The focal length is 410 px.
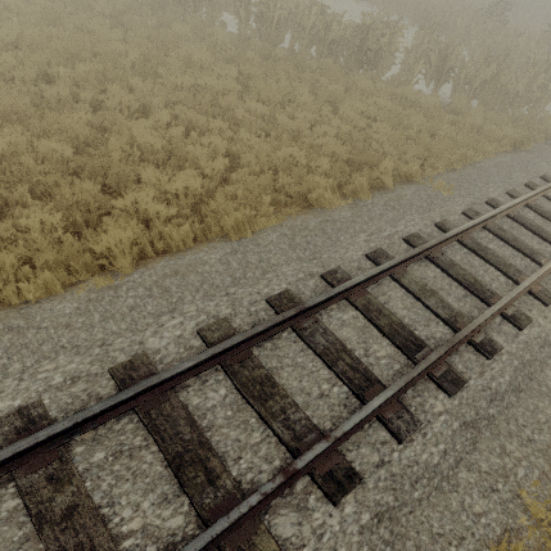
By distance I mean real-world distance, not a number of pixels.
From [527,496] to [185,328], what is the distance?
435 cm

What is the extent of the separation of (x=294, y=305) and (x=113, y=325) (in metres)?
2.25

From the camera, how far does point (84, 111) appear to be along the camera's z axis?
900 centimetres

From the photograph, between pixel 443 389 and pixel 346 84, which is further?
pixel 346 84

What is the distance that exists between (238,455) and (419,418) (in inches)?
84.0

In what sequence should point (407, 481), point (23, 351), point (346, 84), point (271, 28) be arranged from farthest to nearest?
point (271, 28)
point (346, 84)
point (23, 351)
point (407, 481)

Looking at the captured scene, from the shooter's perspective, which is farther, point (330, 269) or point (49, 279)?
point (330, 269)

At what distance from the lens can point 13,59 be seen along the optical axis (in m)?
10.1

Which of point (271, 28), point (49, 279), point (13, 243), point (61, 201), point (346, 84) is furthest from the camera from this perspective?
point (271, 28)

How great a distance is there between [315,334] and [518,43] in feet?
87.9

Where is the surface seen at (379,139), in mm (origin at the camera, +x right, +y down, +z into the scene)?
(2960, -3790, 11446)

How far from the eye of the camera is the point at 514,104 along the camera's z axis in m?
16.2

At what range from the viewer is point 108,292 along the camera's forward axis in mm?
5543

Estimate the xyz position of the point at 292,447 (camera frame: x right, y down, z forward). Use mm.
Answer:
(184, 1754, 4098)

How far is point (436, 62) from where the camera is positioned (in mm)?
16465

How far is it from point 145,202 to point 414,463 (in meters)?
5.45

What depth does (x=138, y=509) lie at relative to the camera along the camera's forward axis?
3.59m

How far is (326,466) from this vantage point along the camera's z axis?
3986 mm

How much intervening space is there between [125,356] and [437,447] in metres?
3.64

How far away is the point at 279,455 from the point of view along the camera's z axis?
13.4 feet

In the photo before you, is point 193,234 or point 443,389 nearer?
point 443,389

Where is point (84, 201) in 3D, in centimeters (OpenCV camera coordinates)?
(-293, -114, 682)

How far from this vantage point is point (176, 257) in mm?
6430
